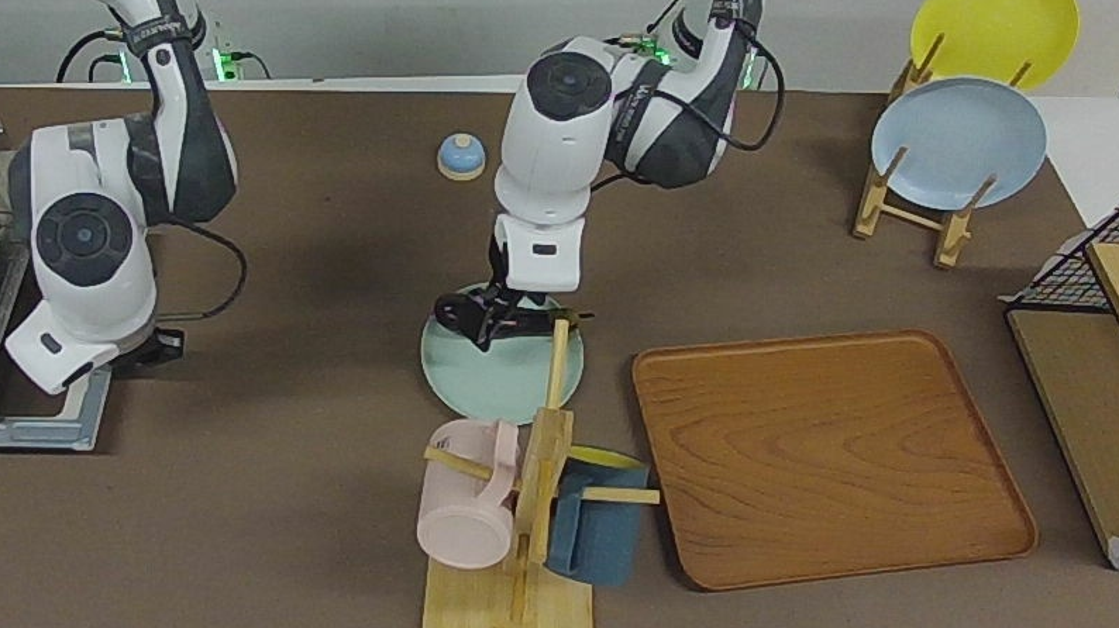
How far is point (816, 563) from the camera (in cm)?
85.8
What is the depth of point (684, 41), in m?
1.32
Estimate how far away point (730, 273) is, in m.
1.07
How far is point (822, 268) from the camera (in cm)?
107.2
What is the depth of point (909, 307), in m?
1.04
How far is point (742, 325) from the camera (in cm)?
102.1
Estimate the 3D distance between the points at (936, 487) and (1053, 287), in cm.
29.7
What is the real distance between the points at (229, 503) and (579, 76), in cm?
55.1
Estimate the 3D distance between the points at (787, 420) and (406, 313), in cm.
44.1
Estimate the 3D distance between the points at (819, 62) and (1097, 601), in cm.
147.3
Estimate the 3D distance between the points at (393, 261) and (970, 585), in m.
0.70
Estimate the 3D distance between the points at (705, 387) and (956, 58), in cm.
58.9
